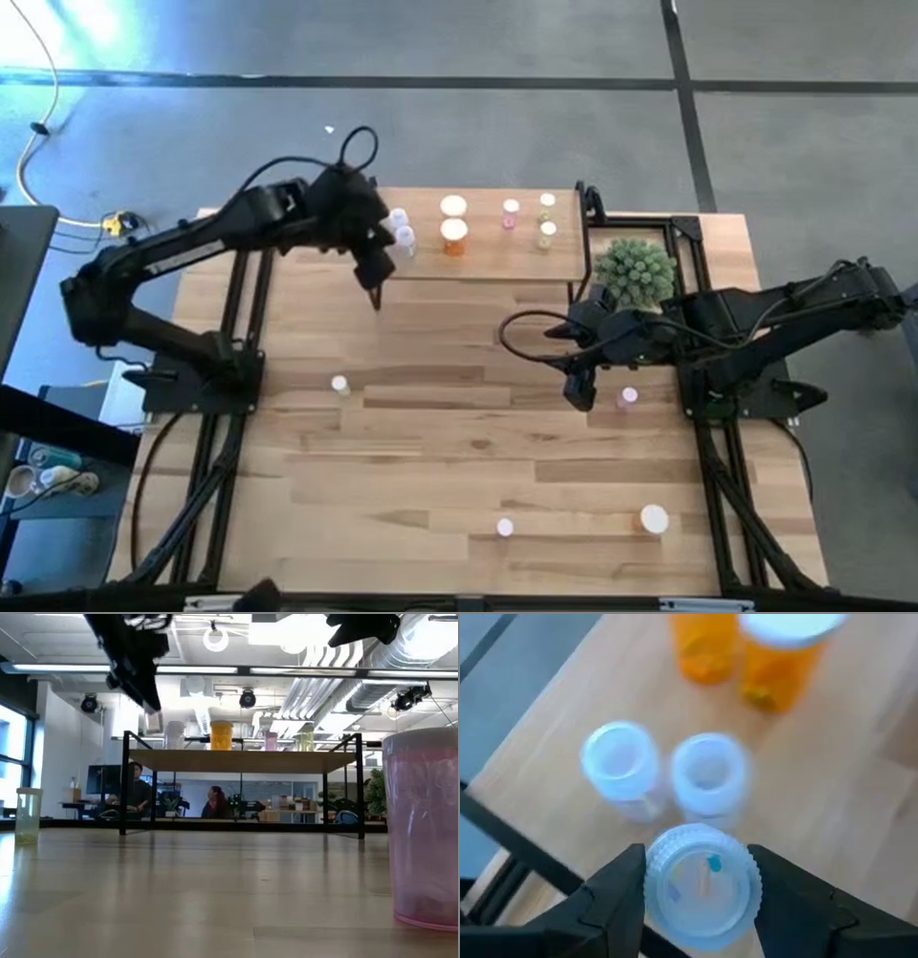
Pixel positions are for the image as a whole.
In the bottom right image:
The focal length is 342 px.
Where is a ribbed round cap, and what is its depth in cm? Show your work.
Location: (658, 885)
Edge pixels: (700, 948), (707, 826)
Size in the image = √((707 - 700)² + (948 - 826)²) = 122 px
Actual size ≈ 3.3 cm
Distance = focal length × actual size / size in the image = 342 × 3.3 / 122 = 9.3 cm
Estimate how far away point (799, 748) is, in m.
0.200
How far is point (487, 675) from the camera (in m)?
1.496
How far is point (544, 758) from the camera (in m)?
0.217
